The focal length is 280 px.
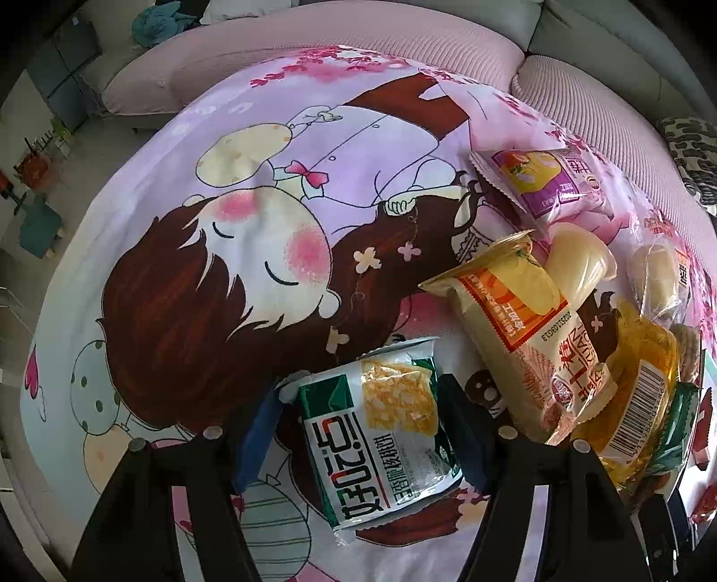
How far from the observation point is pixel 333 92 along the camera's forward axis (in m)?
0.173

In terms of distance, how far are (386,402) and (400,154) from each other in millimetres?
137

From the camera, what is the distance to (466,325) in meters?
0.104

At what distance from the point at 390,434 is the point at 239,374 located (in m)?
0.071

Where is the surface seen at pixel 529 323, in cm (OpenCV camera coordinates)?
(6.8, 0.6, 9.3)

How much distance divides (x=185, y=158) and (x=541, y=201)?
0.237 metres

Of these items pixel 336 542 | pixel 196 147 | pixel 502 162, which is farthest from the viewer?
pixel 196 147

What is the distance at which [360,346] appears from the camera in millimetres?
122

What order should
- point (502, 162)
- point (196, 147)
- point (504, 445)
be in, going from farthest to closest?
1. point (196, 147)
2. point (502, 162)
3. point (504, 445)

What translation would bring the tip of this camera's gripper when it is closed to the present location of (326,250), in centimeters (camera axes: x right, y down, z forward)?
(-1.5, -6.3, 0.2)

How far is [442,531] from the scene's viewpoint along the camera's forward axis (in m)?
0.092

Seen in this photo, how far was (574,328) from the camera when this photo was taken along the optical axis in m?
0.092

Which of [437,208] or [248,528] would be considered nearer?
[248,528]

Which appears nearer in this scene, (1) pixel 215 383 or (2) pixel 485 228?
(1) pixel 215 383

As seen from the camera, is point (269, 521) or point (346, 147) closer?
point (269, 521)

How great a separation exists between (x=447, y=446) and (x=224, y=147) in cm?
21.5

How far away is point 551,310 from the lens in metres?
0.094

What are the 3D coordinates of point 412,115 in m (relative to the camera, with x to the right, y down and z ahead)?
(0.040, -0.139, 0.160)

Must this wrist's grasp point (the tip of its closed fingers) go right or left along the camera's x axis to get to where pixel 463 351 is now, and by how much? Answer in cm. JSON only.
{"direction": "right", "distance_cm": 4.9}

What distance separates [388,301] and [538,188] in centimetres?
10.5

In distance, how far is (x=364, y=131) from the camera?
0.152 metres

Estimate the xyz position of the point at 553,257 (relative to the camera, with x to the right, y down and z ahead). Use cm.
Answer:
(10.1, -2.6, 11.5)

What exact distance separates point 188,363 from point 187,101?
744 mm

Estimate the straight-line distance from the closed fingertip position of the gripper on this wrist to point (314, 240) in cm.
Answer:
7.2

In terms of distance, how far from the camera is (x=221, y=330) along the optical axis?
0.120 meters

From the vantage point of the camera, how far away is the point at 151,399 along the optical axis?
0.348 feet

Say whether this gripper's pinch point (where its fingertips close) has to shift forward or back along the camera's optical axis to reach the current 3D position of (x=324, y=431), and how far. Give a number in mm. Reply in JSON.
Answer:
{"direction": "back", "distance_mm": 39}
